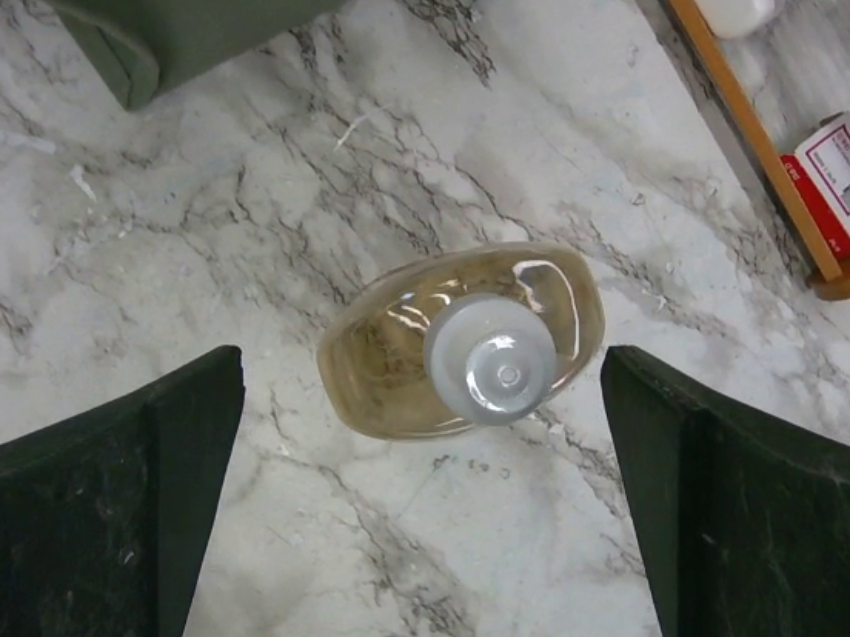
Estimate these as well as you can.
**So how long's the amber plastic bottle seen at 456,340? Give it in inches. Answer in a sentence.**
The span of the amber plastic bottle seen at 456,340 along its longest direction is 3.5 inches.

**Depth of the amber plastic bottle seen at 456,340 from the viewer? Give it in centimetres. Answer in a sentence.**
The estimated depth of the amber plastic bottle seen at 456,340 from the camera is 13.6 centimetres.

